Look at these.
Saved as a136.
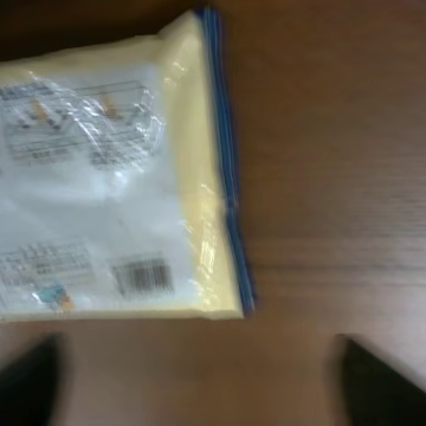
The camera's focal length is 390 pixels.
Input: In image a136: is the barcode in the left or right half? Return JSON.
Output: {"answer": "left"}
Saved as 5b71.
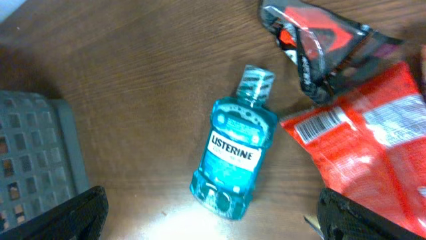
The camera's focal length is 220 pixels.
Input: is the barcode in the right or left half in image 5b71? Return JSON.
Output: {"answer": "right"}
